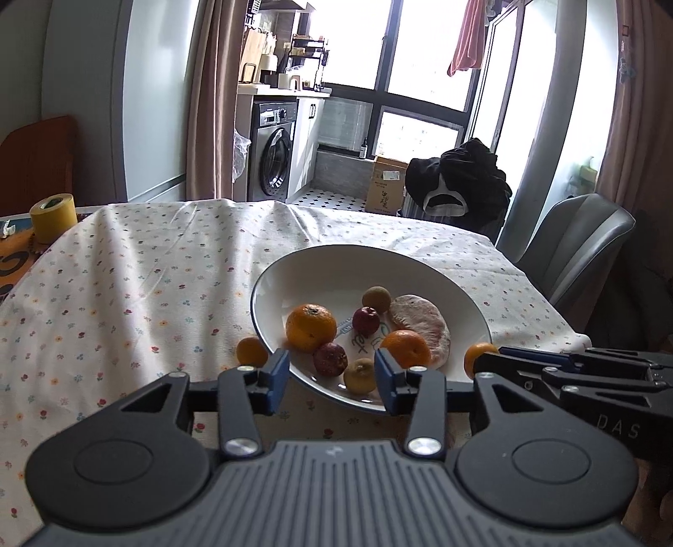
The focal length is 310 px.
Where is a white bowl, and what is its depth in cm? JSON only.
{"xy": [330, 276], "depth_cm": 32.0}
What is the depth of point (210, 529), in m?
0.036
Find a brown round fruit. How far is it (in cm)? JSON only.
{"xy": [358, 377], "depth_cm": 21.3}
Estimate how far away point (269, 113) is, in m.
1.547
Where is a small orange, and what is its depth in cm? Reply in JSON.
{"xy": [309, 325], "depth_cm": 23.3}
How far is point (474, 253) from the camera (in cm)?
48.4
